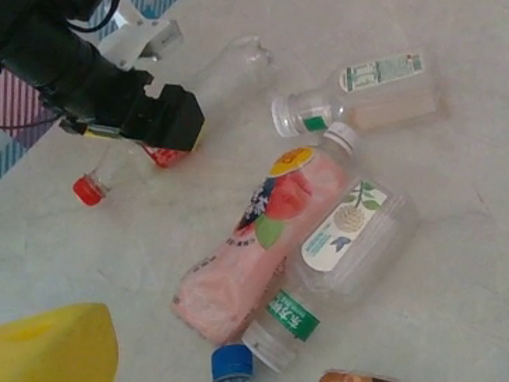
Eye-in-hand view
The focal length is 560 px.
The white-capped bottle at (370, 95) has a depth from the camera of 500 millimeters.
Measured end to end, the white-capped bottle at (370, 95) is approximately 154 millimeters.
